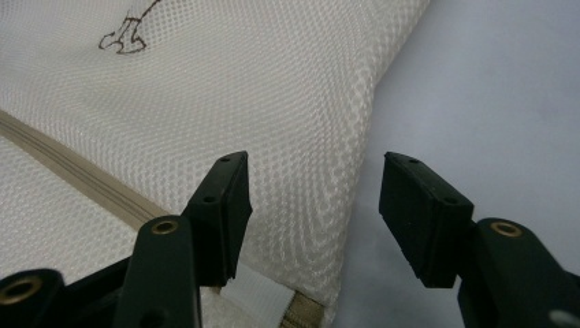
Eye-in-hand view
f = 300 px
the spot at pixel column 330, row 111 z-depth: 13 centimeters
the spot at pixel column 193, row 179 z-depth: 12 centimeters
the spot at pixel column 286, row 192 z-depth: 11 centimeters
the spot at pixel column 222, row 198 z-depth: 7 centimeters
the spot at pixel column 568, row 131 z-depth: 12 centimeters
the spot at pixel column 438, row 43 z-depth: 16 centimeters
